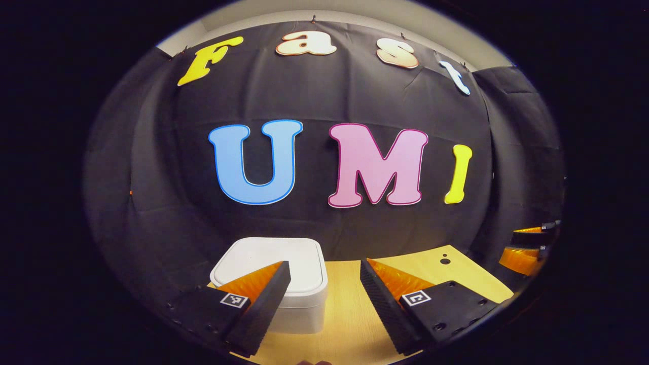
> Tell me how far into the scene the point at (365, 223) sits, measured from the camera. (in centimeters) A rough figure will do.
59 cm
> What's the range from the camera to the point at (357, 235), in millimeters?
609 mm
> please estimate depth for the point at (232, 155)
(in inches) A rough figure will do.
19 in
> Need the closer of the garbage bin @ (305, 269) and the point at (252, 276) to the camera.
the point at (252, 276)
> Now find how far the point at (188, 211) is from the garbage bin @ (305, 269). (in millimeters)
602 mm
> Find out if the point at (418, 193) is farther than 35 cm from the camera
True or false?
true
